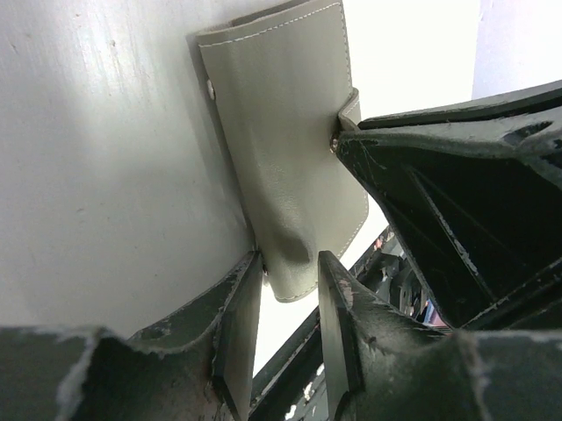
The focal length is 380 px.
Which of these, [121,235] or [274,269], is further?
[274,269]

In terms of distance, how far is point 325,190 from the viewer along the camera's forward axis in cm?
15.4

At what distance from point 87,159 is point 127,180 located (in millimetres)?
12

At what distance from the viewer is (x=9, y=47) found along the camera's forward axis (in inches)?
3.01

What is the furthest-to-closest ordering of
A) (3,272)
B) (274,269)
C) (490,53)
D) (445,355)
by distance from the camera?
(490,53) > (274,269) > (3,272) > (445,355)

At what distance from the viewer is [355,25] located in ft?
0.652

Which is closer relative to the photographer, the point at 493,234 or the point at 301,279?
the point at 493,234

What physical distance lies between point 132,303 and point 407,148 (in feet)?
0.299

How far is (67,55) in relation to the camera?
0.085 m

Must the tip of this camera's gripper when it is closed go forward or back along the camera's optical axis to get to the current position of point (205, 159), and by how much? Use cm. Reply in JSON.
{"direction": "back", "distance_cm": 2.4}

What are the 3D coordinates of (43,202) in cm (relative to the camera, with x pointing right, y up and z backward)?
(-5.3, 0.2, -8.6)

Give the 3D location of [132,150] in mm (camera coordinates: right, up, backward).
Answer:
(-40, 16, -102)

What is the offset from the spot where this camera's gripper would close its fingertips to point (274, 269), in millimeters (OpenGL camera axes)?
(-5, -5, -3)

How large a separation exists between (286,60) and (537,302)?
0.314 ft

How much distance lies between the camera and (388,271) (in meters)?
0.296

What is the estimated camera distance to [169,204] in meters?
0.115

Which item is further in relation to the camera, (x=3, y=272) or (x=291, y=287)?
(x=291, y=287)

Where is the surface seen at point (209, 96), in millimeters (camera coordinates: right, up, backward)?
(-23, 36, -121)

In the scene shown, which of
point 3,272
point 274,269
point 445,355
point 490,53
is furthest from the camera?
point 490,53

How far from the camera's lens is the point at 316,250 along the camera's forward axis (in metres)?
0.156

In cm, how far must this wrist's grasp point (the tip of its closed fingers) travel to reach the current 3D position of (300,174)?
3.4

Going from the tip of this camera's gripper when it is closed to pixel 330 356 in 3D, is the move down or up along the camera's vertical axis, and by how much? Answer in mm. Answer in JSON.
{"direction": "down", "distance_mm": 17}

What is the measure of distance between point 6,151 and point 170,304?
63 mm

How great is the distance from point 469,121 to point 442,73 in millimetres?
311

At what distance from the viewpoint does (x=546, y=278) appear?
0.247 feet

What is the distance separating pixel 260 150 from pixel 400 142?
45 mm

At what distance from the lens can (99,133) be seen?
94 millimetres
